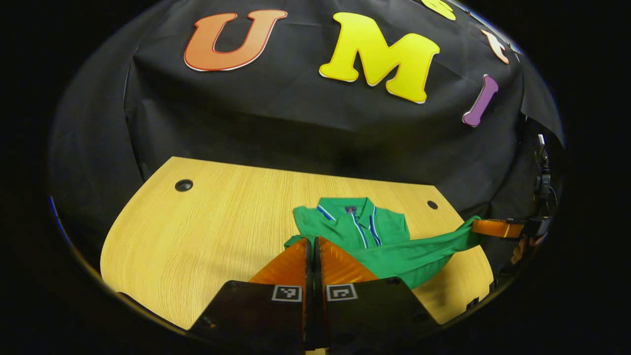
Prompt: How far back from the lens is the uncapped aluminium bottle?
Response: I can't see the uncapped aluminium bottle here.

